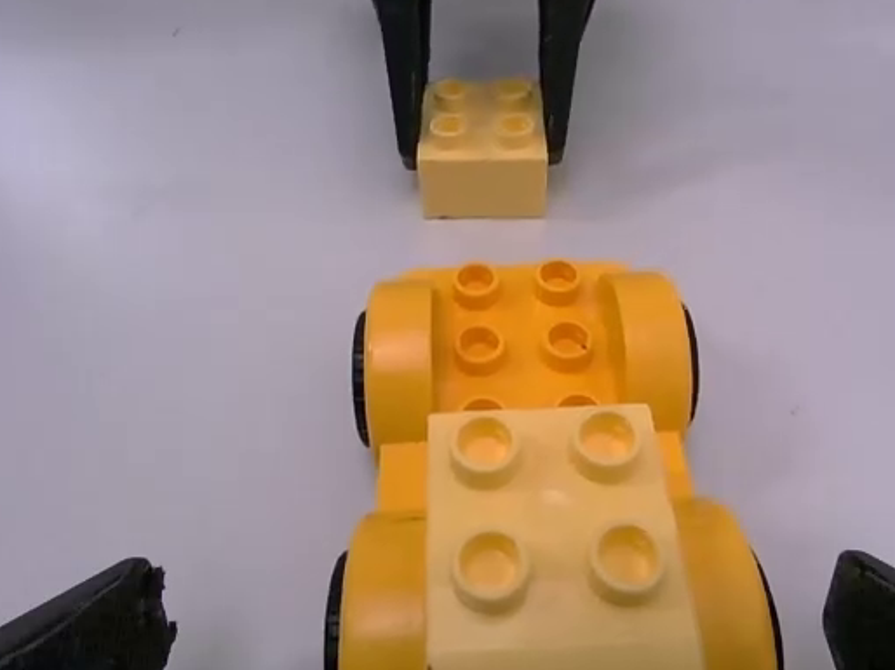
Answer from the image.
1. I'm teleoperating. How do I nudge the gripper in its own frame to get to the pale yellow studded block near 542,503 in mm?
I'd say 6mm right, 15mm up and 1mm forward.
